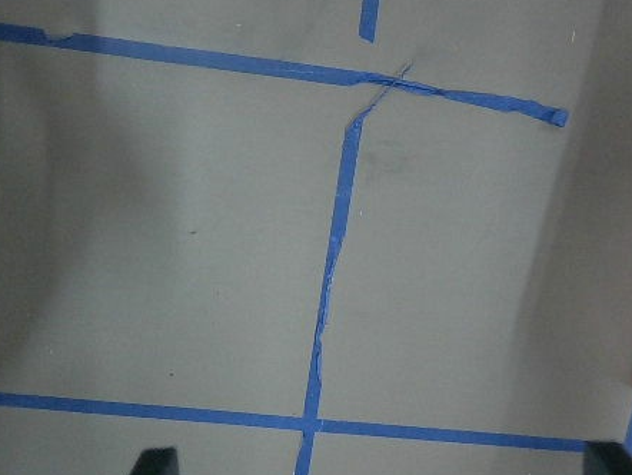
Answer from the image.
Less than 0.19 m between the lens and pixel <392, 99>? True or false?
false
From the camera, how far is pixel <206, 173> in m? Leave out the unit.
0.413
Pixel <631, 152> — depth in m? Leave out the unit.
0.425
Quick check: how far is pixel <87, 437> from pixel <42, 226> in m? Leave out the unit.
0.147
